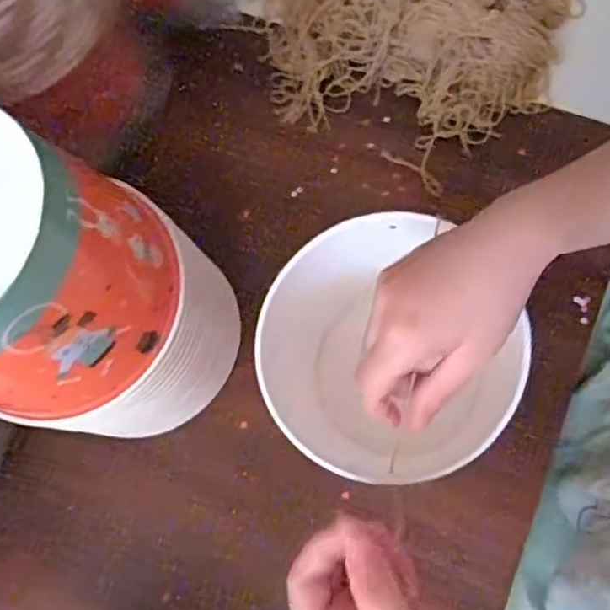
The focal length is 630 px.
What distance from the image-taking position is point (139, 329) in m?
0.377

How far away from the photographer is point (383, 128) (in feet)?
1.820

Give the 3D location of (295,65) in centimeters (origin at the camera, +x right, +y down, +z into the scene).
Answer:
(-0.5, -22.5, 57.2)

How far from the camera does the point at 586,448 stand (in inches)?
18.30

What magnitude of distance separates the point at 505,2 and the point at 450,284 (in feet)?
1.211

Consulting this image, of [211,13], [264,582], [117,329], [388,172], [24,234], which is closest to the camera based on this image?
[24,234]

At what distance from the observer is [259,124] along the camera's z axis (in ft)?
1.901

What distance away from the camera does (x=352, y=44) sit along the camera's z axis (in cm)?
55.7

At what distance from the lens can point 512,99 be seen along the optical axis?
0.533m

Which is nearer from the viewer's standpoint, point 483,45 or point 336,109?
point 483,45

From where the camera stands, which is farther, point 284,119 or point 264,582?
point 284,119

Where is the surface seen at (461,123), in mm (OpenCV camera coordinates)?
(140, -162, 530)

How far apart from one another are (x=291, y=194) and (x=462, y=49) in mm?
197

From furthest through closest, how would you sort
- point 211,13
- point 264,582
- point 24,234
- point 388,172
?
point 211,13 > point 388,172 > point 264,582 > point 24,234

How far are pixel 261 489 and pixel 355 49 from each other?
389mm

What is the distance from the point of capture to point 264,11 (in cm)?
61.6

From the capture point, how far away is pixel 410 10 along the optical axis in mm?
528

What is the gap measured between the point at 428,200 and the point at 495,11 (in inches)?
6.86

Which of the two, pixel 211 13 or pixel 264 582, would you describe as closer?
pixel 264 582

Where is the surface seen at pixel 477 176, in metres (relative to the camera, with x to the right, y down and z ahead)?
(0.155, -0.116, 0.532)

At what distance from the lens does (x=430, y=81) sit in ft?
1.769

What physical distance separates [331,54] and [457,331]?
1.232ft

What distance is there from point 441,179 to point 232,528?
13.09 inches
